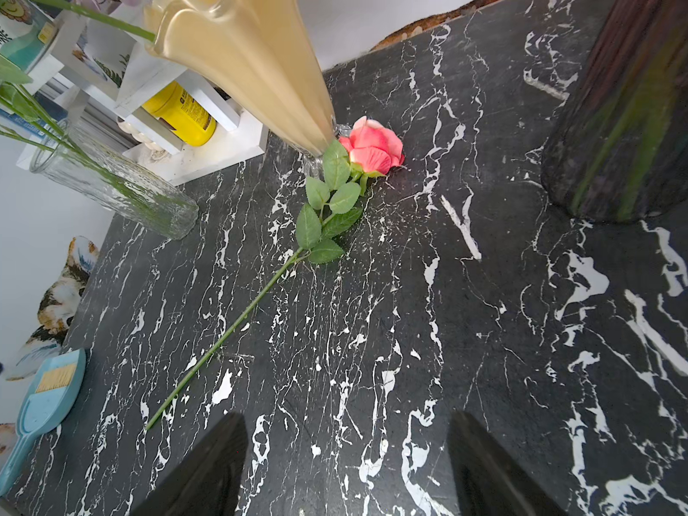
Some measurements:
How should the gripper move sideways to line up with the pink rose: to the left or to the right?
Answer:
Right
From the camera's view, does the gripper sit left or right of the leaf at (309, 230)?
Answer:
Right
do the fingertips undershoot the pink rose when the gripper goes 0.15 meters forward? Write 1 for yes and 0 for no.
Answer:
1
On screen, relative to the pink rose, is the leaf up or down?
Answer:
Down
